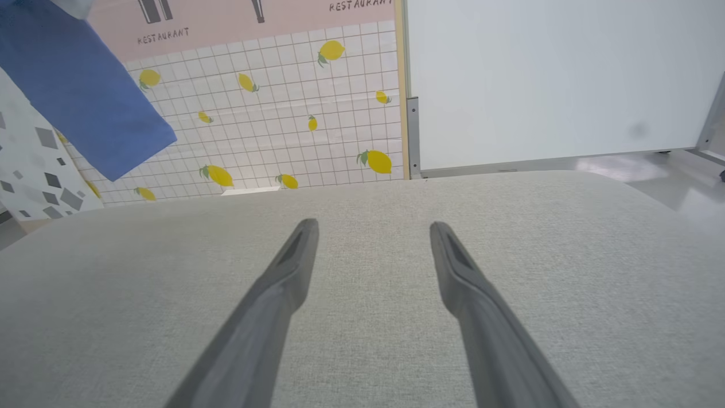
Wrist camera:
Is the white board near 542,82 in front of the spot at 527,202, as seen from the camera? No.
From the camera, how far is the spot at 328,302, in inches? It's 10.3 inches away.
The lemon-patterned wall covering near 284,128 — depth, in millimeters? Depth: 935 millimeters.
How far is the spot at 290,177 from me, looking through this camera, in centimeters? Close to 102.7 centimeters.
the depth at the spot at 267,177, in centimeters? 103.3 centimeters, roughly.
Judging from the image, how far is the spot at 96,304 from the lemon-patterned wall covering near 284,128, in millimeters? The distance is about 732 millimeters.
